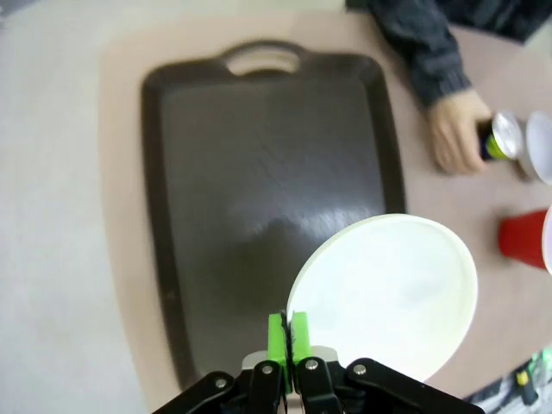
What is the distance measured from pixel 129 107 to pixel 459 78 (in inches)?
15.67

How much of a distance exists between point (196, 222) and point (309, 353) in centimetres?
24.6

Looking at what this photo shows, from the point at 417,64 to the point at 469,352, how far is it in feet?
1.58

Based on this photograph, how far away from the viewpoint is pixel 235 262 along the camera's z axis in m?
0.34

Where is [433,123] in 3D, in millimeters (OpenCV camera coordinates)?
(216, -118, 361)

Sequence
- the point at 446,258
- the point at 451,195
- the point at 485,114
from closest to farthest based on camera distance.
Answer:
the point at 446,258
the point at 485,114
the point at 451,195

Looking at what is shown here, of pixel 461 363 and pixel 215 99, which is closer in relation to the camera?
pixel 215 99

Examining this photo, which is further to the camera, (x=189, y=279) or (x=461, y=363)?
(x=461, y=363)

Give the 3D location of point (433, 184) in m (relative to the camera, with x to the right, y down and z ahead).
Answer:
(0.235, -0.042, 0.406)

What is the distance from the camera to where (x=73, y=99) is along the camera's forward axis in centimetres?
35.1

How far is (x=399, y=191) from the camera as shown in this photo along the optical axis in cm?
38.2

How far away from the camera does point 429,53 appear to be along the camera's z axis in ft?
1.05

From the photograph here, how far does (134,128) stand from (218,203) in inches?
4.98

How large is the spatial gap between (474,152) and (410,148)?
93mm

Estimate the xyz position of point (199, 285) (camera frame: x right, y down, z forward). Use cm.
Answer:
(-7.7, 7.9, 33.6)

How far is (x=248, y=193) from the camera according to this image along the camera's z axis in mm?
339

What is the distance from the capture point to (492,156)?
31.5cm

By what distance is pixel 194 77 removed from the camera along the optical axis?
32.1 cm

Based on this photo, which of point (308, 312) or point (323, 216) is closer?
point (308, 312)

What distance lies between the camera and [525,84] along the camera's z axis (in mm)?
476

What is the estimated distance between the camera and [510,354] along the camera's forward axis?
0.47 meters

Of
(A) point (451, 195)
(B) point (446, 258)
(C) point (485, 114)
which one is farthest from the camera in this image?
(A) point (451, 195)

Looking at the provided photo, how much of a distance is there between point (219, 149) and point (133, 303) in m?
0.20
